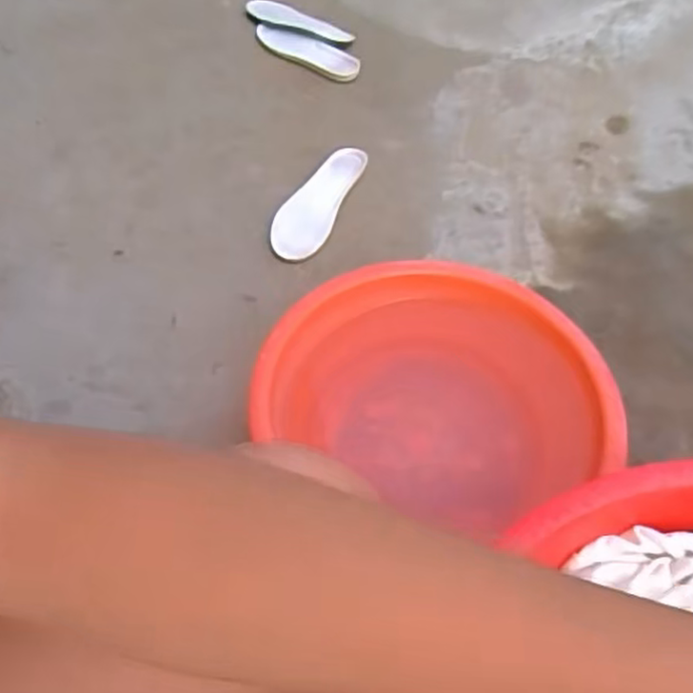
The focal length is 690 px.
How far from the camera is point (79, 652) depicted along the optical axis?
21.7 cm

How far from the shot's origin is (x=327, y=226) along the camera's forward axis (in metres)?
0.967

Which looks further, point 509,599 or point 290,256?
point 290,256

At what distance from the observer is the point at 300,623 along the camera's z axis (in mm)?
171

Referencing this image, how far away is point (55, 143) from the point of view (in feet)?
3.698

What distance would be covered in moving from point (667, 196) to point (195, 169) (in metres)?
0.692

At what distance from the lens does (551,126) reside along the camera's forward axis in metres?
1.129

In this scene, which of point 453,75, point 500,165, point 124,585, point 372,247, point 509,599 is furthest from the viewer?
point 453,75

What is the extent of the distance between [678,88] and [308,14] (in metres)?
0.643

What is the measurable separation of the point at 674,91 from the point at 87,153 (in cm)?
94.2

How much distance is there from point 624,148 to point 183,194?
677mm

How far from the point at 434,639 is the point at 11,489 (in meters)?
0.119

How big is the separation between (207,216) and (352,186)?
216mm

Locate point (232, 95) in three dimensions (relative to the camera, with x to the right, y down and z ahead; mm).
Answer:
(-202, -430, 1166)

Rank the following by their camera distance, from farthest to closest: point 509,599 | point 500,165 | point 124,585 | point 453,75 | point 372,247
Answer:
1. point 453,75
2. point 500,165
3. point 372,247
4. point 124,585
5. point 509,599

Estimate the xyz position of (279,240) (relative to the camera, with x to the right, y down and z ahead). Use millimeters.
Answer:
(-99, -148, 953)

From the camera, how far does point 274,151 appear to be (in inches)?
42.73

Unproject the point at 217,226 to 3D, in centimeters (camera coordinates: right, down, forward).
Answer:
(-19.1, -17.4, 97.7)

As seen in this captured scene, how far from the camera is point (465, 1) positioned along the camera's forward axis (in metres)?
1.363

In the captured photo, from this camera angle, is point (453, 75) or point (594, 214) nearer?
point (594, 214)

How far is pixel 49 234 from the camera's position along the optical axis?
98.9cm

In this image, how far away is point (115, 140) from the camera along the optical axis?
1.072 m

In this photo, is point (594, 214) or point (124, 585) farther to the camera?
point (594, 214)
